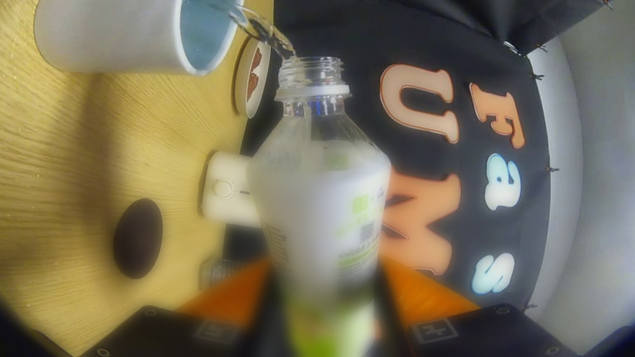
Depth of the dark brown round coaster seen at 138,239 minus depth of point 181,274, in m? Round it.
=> -0.11 m.
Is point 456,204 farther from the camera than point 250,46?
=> Yes.
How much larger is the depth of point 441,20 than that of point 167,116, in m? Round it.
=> 0.56 m.
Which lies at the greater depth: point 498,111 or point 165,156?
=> Point 498,111.
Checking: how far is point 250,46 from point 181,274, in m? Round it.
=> 0.42 m.
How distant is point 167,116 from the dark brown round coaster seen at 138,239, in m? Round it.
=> 0.15 m.
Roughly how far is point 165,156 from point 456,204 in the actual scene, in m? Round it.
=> 0.72 m.
